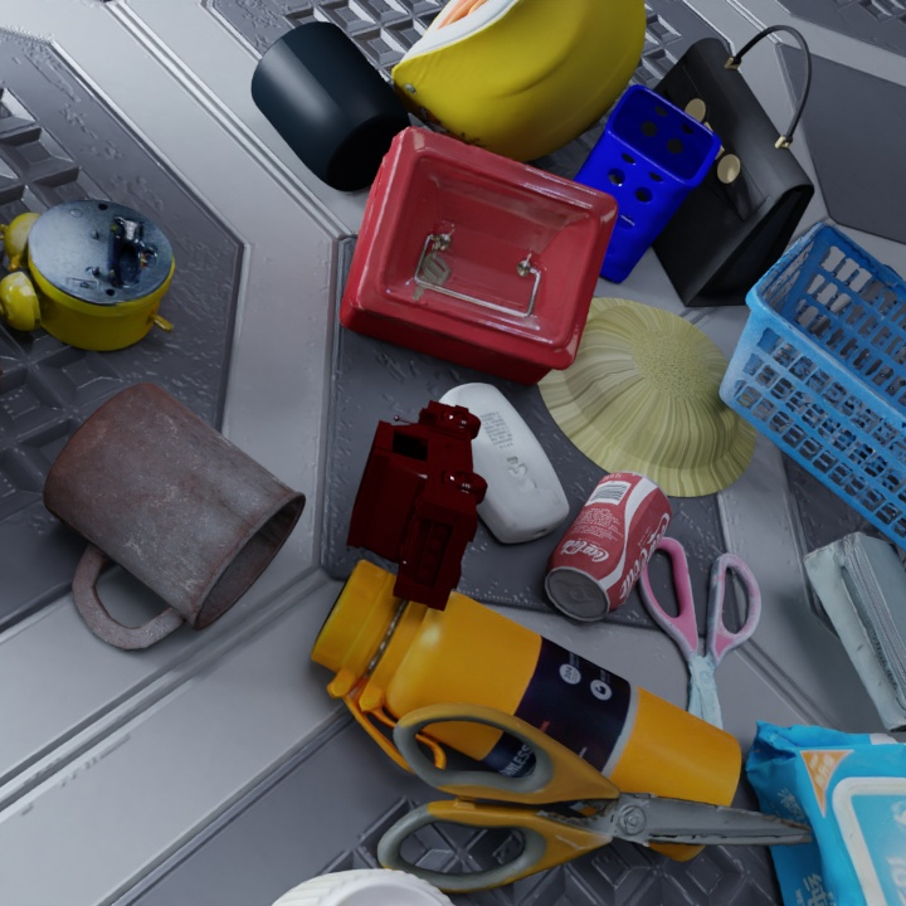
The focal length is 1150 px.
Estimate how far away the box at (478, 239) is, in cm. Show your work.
Opposite edges: (362, 215), (596, 287)
True span across the view ~ 16.7 cm
Span in the image = sqrt((596 - 362)**2 + (287 - 215)**2) = 245 px
Depth = focal length * true span / span in the image = 1150 * 16.7 / 245 = 78.4 cm
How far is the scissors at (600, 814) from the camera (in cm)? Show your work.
Opposite edges: (419, 779), (811, 833)
True span across the view ~ 20.3 cm
Span in the image = sqrt((811 - 419)**2 + (833 - 779)**2) = 396 px
Depth = focal length * true span / span in the image = 1150 * 20.3 / 396 = 59.0 cm
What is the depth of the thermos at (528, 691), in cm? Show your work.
Opposite edges: (319, 631), (737, 781)
True span across the view ~ 24.0 cm
Span in the image = sqrt((737 - 319)**2 + (781 - 631)**2) = 444 px
Depth = focal length * true span / span in the image = 1150 * 24.0 / 444 = 62.2 cm
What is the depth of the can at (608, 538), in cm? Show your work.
Opposite edges: (650, 479), (564, 615)
True span across the view ~ 10.2 cm
Span in the image = sqrt((650 - 564)**2 + (615 - 479)**2) = 161 px
Depth = focal length * true span / span in the image = 1150 * 10.2 / 161 = 72.9 cm
